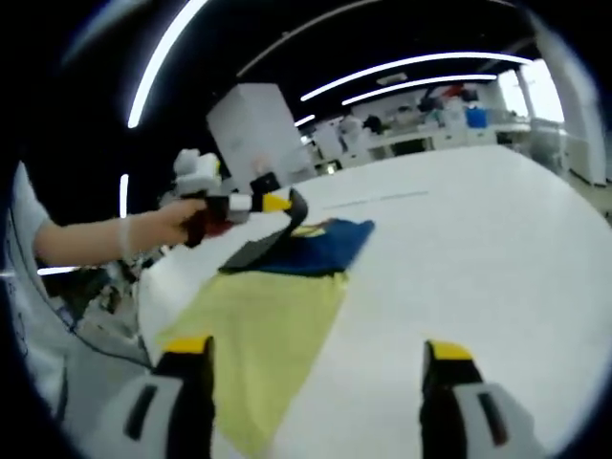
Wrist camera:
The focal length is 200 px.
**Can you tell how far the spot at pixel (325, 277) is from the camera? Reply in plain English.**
It's about 11.1 inches away.

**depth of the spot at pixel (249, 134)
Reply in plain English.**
It's 101.2 inches away.

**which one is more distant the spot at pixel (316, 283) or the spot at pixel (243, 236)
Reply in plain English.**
The spot at pixel (243, 236) sits farther back.

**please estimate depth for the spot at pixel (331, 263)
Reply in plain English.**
The camera is 11.6 inches from the spot at pixel (331, 263).

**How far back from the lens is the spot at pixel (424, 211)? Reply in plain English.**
Estimated at 13.1 inches.

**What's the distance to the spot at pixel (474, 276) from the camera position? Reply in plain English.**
The spot at pixel (474, 276) sits about 6.6 inches away.

